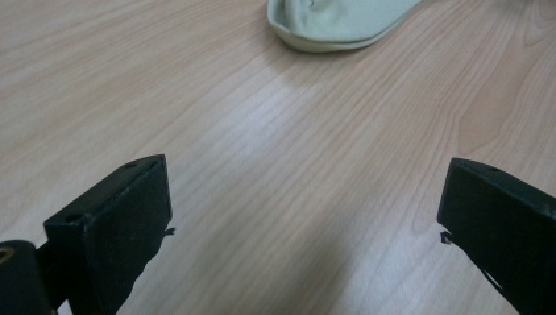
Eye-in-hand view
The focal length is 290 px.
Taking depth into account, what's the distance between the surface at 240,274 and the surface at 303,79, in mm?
About 113 mm.

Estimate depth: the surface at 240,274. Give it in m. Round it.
Maybe 0.12 m.

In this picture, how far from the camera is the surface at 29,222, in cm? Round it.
Somewhere near 12 cm.

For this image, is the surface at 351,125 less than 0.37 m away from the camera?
yes

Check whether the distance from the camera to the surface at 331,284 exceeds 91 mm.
yes

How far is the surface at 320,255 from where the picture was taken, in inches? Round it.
Estimated at 5 in.

